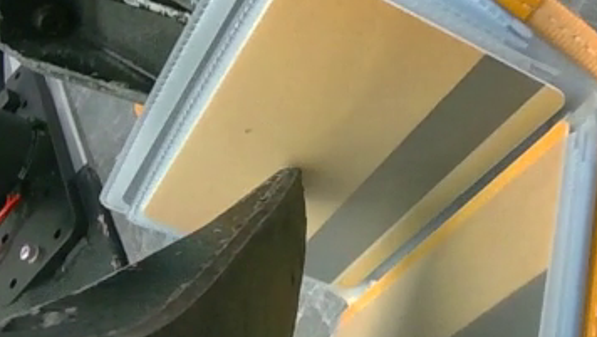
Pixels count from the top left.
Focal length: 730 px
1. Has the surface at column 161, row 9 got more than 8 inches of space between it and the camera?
Nope.
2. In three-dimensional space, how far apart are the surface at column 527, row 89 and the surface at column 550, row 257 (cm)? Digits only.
3.1
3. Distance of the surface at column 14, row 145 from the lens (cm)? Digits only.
49.5
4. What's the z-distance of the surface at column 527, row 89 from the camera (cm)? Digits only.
11.7
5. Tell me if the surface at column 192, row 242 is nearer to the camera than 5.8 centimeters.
Nope.
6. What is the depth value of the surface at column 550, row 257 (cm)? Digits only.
10.0
